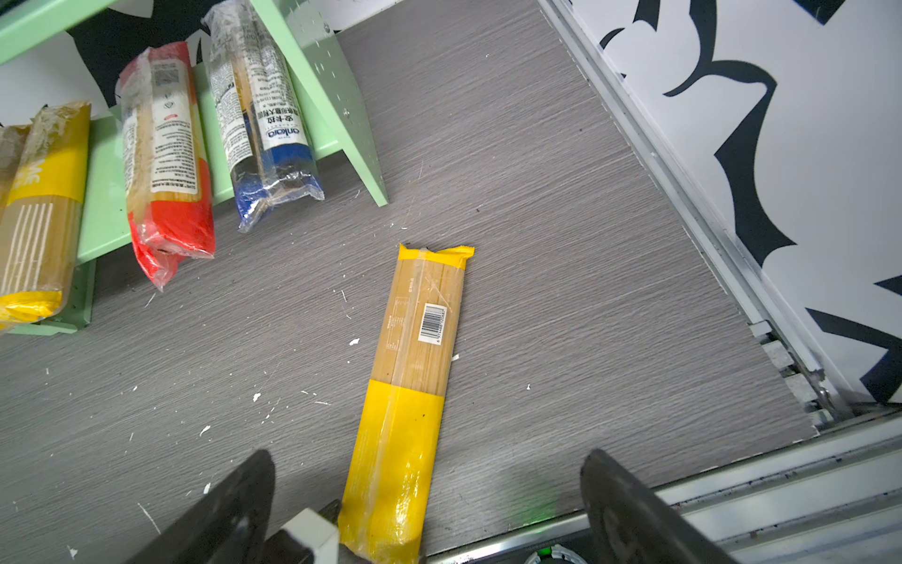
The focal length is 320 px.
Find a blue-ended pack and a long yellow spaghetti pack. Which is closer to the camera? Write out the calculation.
Blue-ended pack: pixel (270, 159), depth ≈ 27.3 cm
Long yellow spaghetti pack: pixel (390, 474), depth ≈ 30.3 cm
Compare the depths: 27.3 < 30.3
Answer: blue-ended pack
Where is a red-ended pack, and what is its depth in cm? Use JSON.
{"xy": [164, 155], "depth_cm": 29.6}
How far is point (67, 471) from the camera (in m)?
0.41
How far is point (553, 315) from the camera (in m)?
0.33
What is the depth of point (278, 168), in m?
0.27
